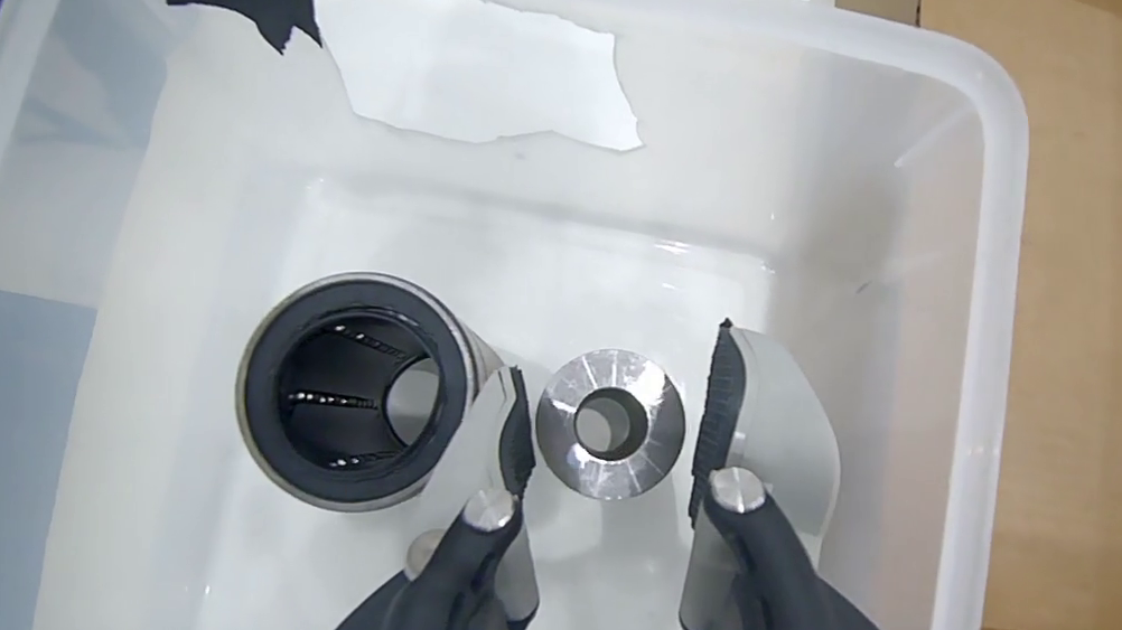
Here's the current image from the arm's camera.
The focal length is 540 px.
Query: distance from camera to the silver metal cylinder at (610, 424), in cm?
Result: 13.9 centimeters.
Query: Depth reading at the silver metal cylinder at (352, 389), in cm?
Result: 14.2 centimeters.
